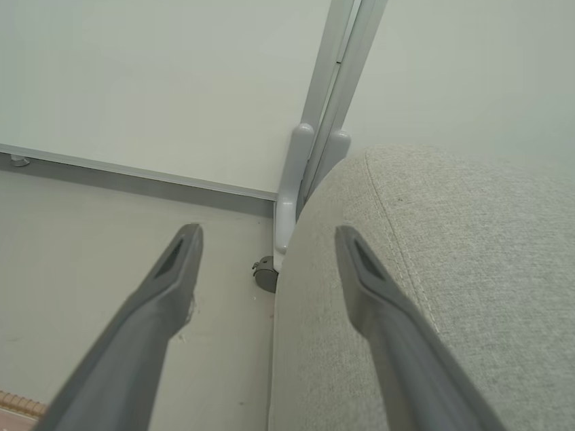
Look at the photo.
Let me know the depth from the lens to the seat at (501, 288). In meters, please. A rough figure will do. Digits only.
0.19

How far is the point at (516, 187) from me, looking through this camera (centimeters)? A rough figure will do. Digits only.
28

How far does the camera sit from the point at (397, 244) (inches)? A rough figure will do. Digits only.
9

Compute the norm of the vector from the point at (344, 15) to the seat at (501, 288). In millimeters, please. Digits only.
467

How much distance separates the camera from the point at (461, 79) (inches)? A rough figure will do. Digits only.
22

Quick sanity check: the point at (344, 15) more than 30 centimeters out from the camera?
Yes

